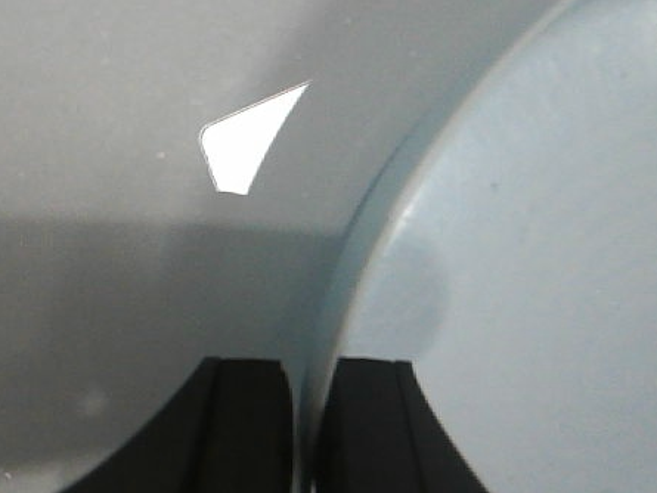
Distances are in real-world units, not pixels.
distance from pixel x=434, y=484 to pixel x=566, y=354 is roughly 8.4 cm
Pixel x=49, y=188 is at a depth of 10.0 cm.
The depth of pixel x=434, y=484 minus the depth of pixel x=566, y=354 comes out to -7.4 cm.
